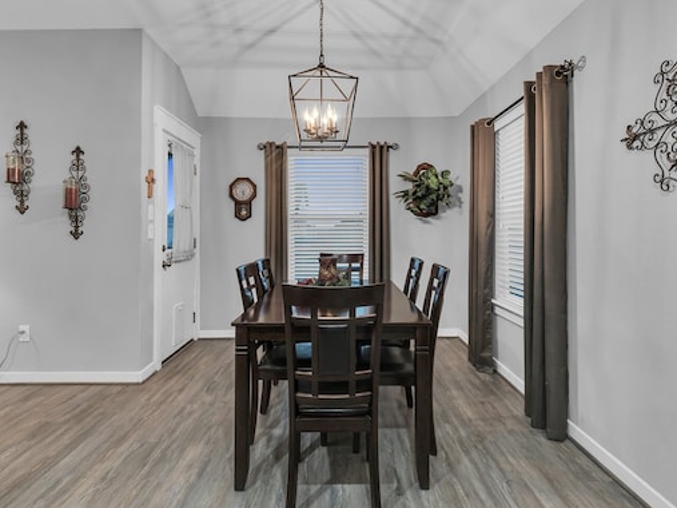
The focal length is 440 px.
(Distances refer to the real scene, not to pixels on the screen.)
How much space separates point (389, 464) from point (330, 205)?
10.9 feet

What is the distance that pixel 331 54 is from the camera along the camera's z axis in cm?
423

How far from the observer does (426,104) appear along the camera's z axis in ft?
16.2

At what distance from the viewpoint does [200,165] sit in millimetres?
5065

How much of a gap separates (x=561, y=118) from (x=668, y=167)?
34.0 inches

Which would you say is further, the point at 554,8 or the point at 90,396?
the point at 90,396

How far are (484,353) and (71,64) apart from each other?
4221mm

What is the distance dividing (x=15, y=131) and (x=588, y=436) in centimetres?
461

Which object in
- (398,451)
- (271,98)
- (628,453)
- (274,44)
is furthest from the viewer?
(271,98)

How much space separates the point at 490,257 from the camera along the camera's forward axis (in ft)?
13.0

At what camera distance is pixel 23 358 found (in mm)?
3654

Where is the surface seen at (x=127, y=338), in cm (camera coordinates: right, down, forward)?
(-170, 68, 364)

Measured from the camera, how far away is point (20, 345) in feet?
12.0

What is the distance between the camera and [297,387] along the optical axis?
203 centimetres

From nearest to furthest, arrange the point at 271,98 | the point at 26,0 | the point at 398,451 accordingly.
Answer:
the point at 398,451 < the point at 26,0 < the point at 271,98

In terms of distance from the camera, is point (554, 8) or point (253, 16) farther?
point (253, 16)

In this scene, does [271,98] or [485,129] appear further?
[271,98]

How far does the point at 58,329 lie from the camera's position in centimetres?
365

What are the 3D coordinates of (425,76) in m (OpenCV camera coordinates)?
(0.93, -1.90, 4.64)

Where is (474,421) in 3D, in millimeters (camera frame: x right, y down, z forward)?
(887, 1086, 2865)

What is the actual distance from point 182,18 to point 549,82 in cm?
282

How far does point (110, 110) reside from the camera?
3.56 meters

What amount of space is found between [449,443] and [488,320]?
1.61 m
